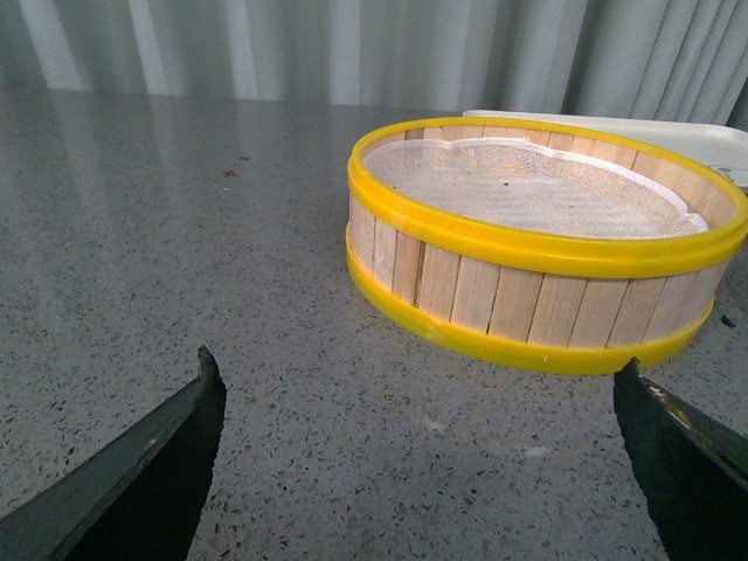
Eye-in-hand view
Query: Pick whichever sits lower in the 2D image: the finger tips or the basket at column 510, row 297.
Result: the finger tips
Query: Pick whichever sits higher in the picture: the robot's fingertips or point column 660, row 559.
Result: the robot's fingertips
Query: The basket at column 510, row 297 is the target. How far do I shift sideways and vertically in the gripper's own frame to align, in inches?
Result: right 2.0, then down 1.4
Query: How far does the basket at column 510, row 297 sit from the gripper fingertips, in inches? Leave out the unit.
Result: 4.5
